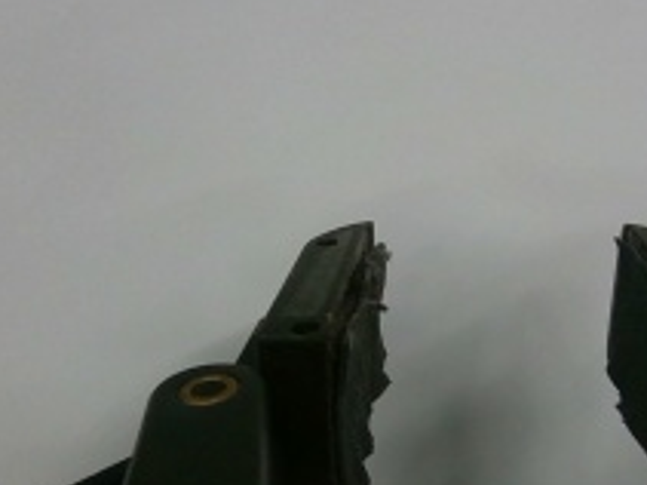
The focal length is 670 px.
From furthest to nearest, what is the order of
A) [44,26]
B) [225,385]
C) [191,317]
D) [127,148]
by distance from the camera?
[44,26] > [127,148] > [191,317] > [225,385]

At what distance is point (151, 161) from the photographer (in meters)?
0.175

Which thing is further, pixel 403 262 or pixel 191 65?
pixel 191 65

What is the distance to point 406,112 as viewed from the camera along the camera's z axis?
177mm

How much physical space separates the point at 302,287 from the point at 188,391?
0.071 feet

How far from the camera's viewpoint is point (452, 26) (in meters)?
0.195

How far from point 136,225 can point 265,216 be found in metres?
0.030

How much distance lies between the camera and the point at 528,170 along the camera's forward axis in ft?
0.531

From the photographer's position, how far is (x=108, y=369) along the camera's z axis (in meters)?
0.144

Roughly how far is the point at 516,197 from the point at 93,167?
0.104m

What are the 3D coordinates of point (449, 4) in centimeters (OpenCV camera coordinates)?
(3.9, -7.2, 20.1)

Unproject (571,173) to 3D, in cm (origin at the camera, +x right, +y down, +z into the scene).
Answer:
(6.2, -1.7, 16.0)

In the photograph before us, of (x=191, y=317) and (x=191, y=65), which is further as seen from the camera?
(x=191, y=65)

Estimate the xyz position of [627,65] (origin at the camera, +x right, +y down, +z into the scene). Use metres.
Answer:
(0.086, -0.051, 0.180)

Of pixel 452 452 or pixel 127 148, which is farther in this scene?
pixel 127 148

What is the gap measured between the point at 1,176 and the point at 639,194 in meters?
0.156

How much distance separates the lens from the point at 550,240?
15.0 centimetres

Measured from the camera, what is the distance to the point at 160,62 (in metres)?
0.195

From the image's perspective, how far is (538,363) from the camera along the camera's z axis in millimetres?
133

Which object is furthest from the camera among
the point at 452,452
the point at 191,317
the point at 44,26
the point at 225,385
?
the point at 44,26

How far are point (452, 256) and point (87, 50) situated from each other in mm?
121

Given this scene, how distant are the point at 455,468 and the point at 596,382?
0.113ft

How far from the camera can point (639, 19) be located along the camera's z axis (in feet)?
0.623
